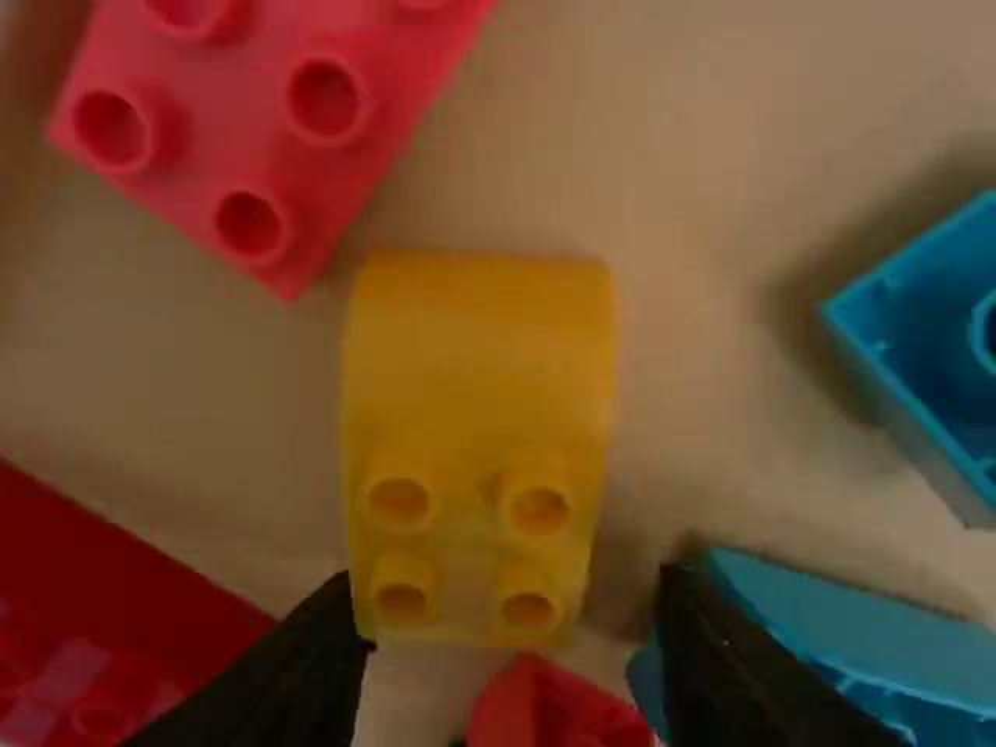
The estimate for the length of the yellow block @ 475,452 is 5.4 cm.
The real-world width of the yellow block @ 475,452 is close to 3.2 cm.
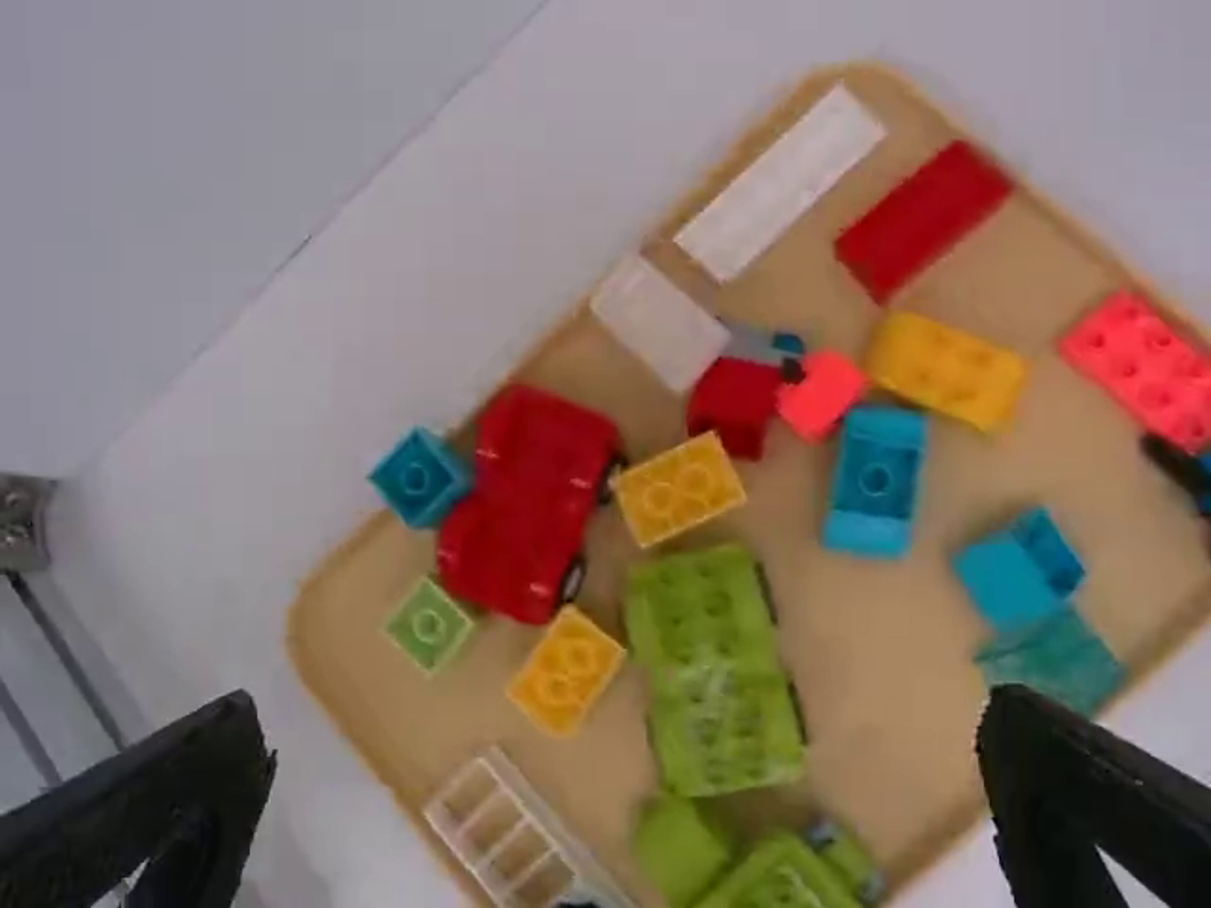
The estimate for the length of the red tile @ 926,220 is 6.8 cm.
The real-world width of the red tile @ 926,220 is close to 3.3 cm.
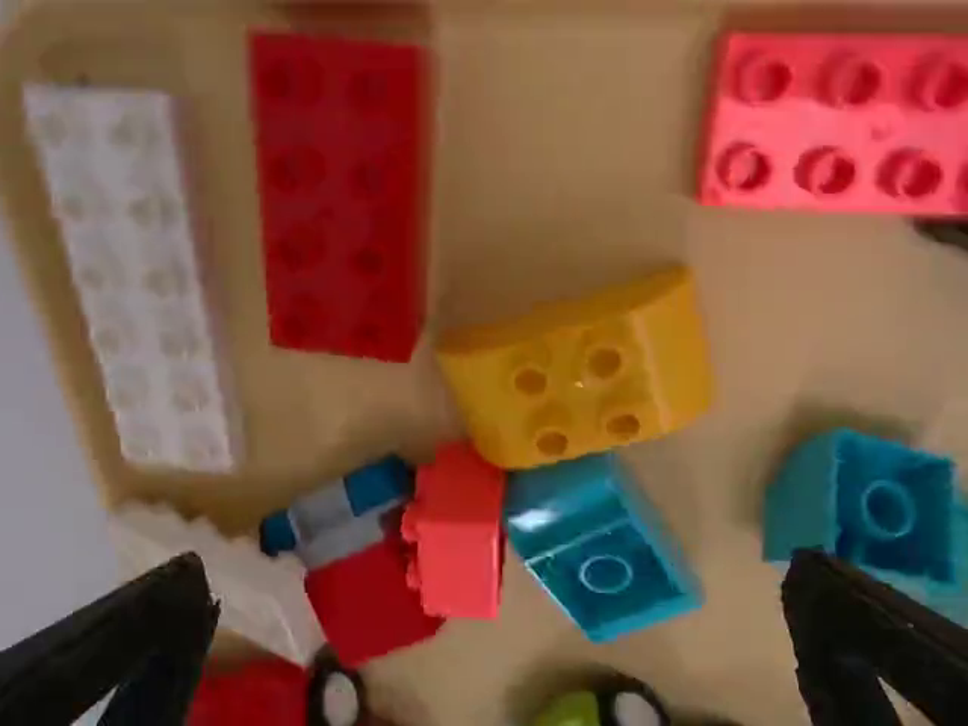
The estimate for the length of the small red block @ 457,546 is 4.5 cm.
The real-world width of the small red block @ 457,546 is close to 2.6 cm.
